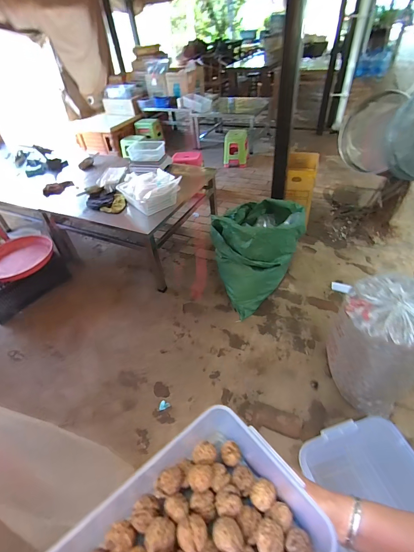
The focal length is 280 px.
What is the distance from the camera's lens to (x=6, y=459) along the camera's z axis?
30.04 inches

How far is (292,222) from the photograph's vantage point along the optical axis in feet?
5.41

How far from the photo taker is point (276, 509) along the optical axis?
1.122 feet

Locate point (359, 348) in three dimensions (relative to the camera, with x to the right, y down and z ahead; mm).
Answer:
(615, 291, 1119)

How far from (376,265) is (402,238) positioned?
0.33m

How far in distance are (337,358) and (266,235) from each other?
2.276ft

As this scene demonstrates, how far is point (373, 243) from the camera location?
222.7 cm

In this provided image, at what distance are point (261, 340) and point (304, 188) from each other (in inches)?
46.72

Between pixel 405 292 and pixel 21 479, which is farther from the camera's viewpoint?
pixel 405 292

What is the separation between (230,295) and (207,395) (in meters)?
0.64

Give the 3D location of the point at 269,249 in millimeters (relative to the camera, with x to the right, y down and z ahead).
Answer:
(358, -150, 1579)

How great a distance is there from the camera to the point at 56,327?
1.86m

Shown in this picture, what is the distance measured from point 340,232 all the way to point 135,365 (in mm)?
1942

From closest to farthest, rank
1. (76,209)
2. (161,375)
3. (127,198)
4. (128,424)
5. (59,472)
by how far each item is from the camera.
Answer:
(59,472), (128,424), (161,375), (127,198), (76,209)

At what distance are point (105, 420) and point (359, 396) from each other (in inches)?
49.70

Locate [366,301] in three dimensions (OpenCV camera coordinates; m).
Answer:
(0.626, 0.098, 1.088)

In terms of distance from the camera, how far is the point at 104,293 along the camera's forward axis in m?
2.08

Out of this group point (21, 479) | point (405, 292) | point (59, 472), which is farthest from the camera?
point (405, 292)

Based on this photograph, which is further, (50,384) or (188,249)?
(188,249)

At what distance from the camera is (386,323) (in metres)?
0.99

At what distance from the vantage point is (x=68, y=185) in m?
2.11

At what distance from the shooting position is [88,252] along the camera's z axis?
8.005 feet

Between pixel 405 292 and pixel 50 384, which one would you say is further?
pixel 50 384
